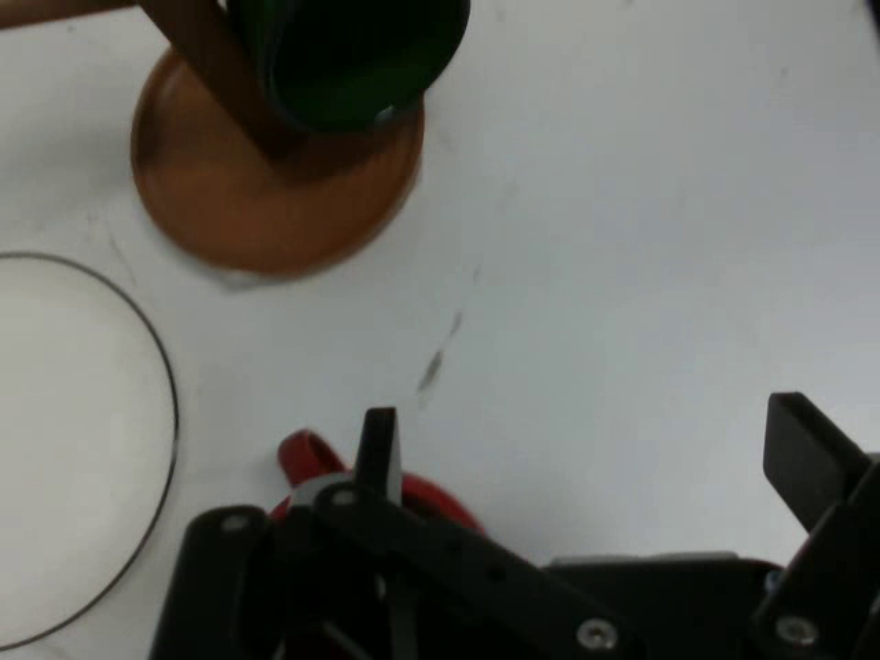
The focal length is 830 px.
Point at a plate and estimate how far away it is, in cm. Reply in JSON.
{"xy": [69, 454], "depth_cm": 39.7}
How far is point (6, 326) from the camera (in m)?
0.416
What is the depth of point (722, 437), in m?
0.365
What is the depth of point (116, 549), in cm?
38.4
